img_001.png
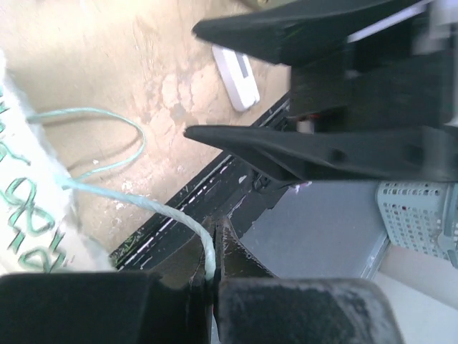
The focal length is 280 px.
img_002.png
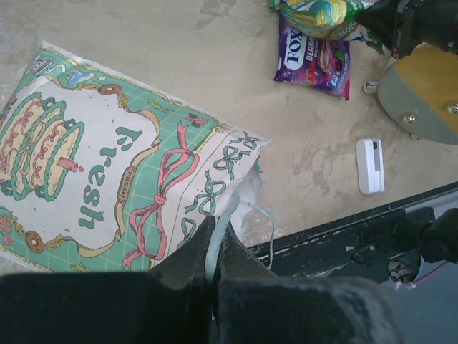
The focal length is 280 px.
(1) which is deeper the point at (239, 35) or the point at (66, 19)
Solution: the point at (239, 35)
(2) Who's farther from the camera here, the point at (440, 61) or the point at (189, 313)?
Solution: the point at (440, 61)
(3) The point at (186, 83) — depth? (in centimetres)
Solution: 43.4 centimetres
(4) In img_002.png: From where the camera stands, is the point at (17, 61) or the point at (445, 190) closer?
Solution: the point at (17, 61)
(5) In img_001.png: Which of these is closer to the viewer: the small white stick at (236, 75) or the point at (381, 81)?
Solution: the point at (381, 81)
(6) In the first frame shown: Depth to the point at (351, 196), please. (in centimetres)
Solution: 67.6 centimetres
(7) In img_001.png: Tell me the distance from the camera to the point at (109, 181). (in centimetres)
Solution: 32.4 centimetres
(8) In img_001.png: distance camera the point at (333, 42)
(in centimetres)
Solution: 16.5 centimetres
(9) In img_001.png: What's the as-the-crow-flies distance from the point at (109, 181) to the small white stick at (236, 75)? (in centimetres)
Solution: 22.4 centimetres
